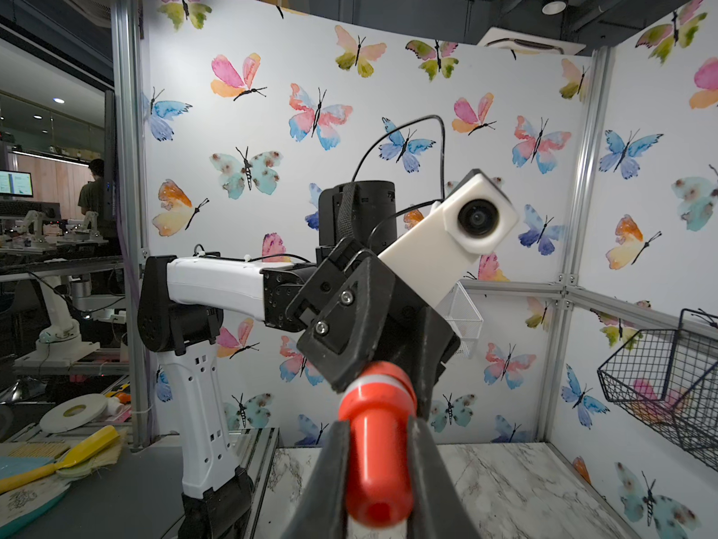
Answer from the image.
point x=346, y=32 camera distance = 674mm.
farther from lens, point x=237, y=302 or point x=336, y=155 = Point x=336, y=155.
point x=346, y=32 ↔ point x=666, y=135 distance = 682mm.
point x=182, y=30 distance to camera = 613mm.
point x=666, y=135 camera depth = 555mm.
point x=237, y=302–point x=182, y=30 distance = 599mm.
point x=455, y=115 z distance from camera = 723mm.
point x=336, y=119–point x=336, y=155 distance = 74mm.
